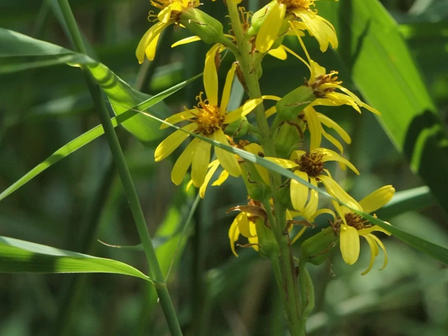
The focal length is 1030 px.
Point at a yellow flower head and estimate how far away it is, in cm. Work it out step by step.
Position in the image: (206, 127)
Opposite edges: (177, 184), (220, 46)
Apparent size = √((220 − 177)² + (184 − 46)²) = 145 px
Actual size ≈ 3.4 cm
Distance = focal length × actual size / apparent size = 1030 × 3.4 / 145 = 24.2 cm
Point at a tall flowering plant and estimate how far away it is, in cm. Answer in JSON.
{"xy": [259, 112], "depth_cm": 24.0}
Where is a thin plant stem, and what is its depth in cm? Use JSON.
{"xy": [114, 149], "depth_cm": 23.5}
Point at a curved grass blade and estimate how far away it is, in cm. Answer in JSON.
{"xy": [72, 147], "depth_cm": 24.0}
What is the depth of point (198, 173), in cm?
23.3
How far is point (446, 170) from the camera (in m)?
0.296
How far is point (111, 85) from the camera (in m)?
0.234
